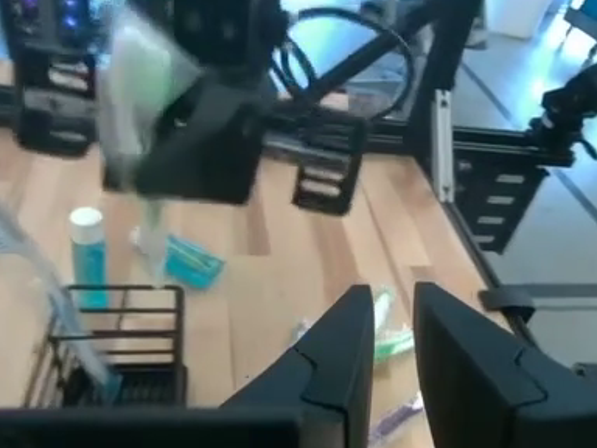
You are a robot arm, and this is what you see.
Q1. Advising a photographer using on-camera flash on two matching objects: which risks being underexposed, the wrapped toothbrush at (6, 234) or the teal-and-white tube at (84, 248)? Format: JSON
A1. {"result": "the teal-and-white tube"}

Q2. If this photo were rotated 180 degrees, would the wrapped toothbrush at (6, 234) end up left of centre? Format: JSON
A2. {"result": "no"}

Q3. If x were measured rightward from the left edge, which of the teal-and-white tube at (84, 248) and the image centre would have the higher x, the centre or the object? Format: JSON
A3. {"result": "the centre"}

